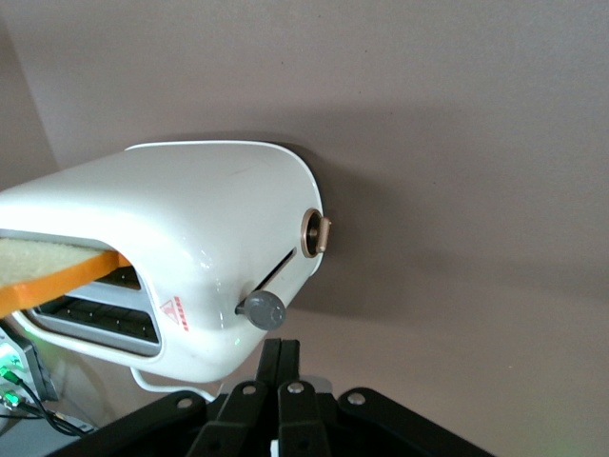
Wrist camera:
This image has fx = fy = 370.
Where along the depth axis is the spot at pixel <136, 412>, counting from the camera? Roughly 0.098 m
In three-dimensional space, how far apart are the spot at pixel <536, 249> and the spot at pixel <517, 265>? Roughly 0.018 m
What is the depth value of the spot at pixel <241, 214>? Roughly 0.219 m
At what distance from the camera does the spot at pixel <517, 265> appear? Roughly 0.284 m
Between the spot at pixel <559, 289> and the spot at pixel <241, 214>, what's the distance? Roughly 0.246 m
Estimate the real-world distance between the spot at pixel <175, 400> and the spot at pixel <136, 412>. Roughly 0.010 m
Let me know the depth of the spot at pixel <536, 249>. Roughly 0.274 m
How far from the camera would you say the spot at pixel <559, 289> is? Roughly 0.279 m
